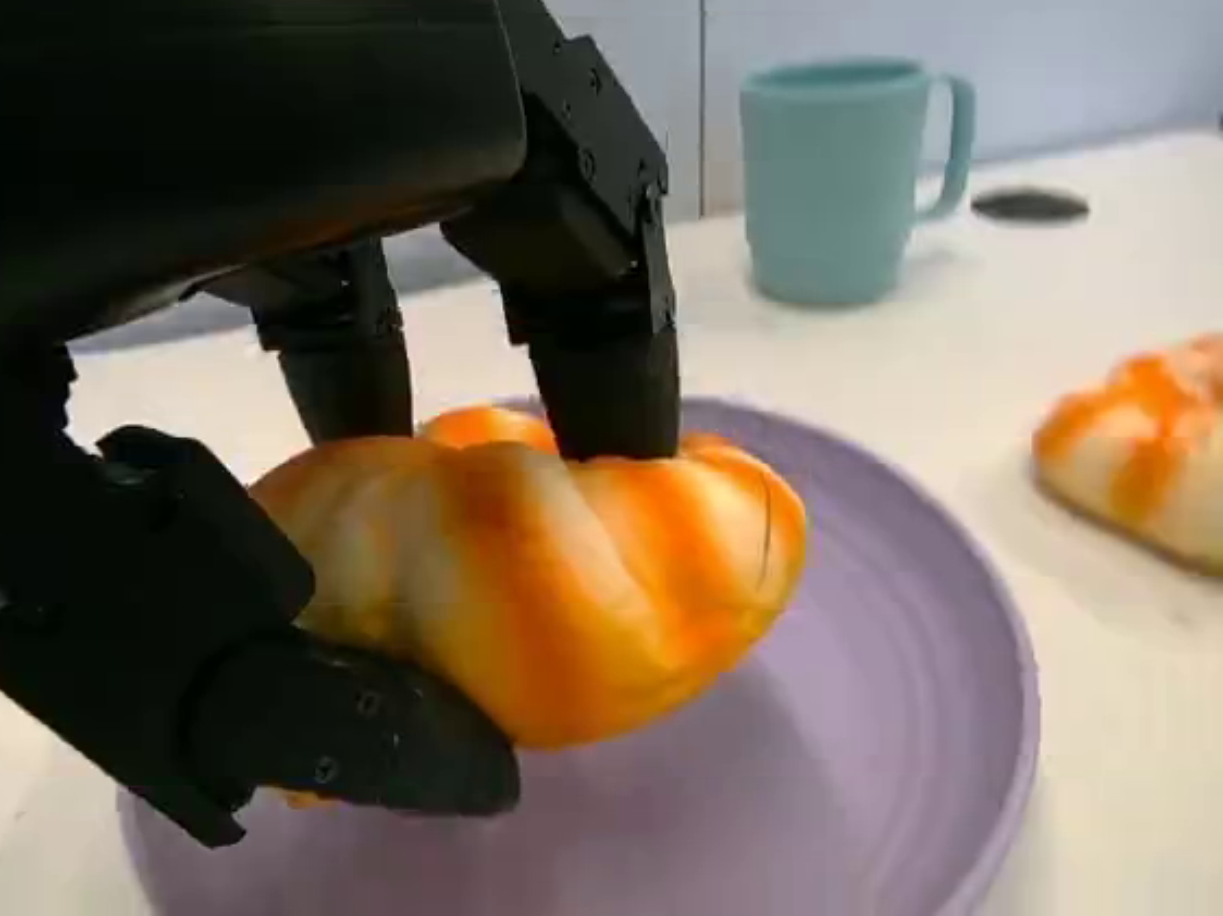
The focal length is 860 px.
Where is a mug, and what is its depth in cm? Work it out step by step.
Location: (834, 131)
Endpoints: (858, 59), (858, 303)
Size in the image = 303 − 59 = 244 px
Real size ≈ 10.3 cm
Depth = focal length × real size / size in the image = 860 × 10.3 / 244 = 36.3 cm
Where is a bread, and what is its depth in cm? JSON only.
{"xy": [1128, 449], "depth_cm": 22.8}
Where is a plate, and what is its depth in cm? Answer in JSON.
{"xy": [847, 775], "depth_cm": 17.7}
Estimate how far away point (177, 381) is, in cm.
38.3
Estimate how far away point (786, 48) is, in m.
0.46
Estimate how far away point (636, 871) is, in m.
0.17
